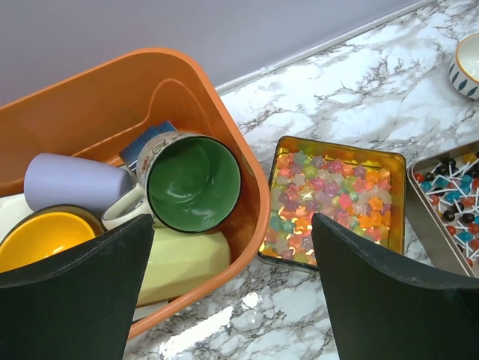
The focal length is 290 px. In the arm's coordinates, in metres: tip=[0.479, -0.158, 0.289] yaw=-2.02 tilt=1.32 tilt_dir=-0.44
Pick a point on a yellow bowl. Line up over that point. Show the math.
Yellow bowl: pixel (50, 232)
Spot straight below the gripper: (242, 258)
Gap right in the image ≈ -0.230 m
Gap up in the image ≈ 0.048 m
Image right, in the arm's axes = (cos(yaw), sin(yaw)) = (cos(-2.02), sin(-2.02)) = (-0.434, -0.901)
Image up, in the arm's axes = (-sin(yaw), cos(yaw)) = (0.901, -0.434)
Move = gap right × image right + gap up × image up = -0.230 × (-0.434, -0.901) + 0.048 × (0.901, -0.434) = (0.143, 0.186) m
New position = tip + move = (0.479, -0.158) + (0.143, 0.186) = (0.622, 0.028) m
Distance to move = √(0.143² + 0.186²) = 0.235 m
Lined up before the move (within 0.02 m)? 0.235 ≥ 0.02, so no
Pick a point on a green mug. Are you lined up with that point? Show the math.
Green mug: pixel (188, 185)
Spot straight below the gripper: (242, 258)
Gap right in the image ≈ -0.081 m
Gap up in the image ≈ 0.123 m
Image right, in the arm's axes = (cos(yaw), sin(yaw)) = (cos(-2.02), sin(-2.02)) = (-0.434, -0.901)
Image up, in the arm's axes = (-sin(yaw), cos(yaw)) = (0.901, -0.434)
Move = gap right × image right + gap up × image up = -0.081 × (-0.434, -0.901) + 0.123 × (0.901, -0.434) = (0.146, 0.020) m
New position = tip + move = (0.479, -0.158) + (0.146, 0.020) = (0.625, -0.138) m
Distance to move = √(0.146² + 0.020²) = 0.147 m
Lined up (within 0.02 m)? 0.147 ≥ 0.02, so no
